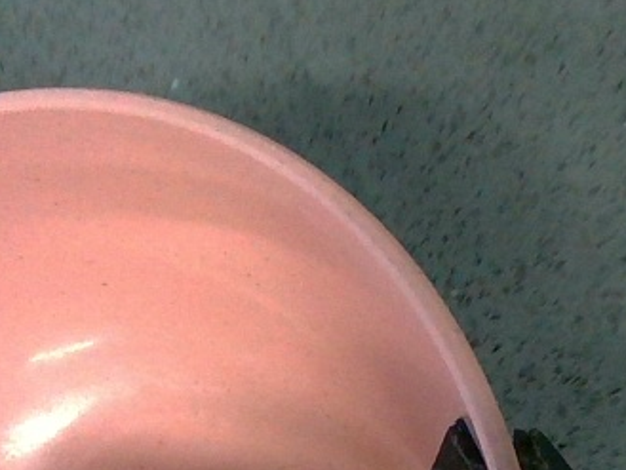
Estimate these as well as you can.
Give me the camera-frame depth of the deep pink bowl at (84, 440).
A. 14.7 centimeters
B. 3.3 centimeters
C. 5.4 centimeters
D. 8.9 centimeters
A
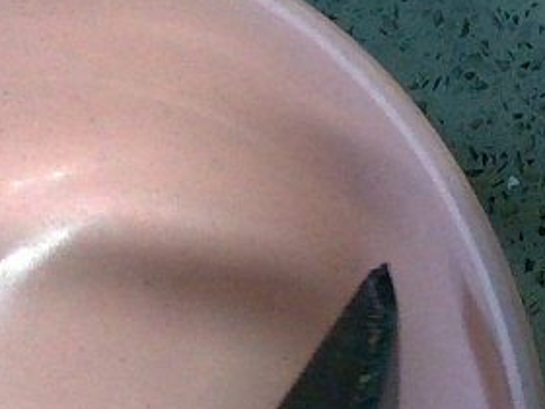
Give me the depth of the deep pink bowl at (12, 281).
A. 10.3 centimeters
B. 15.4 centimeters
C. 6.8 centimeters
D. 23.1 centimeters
B
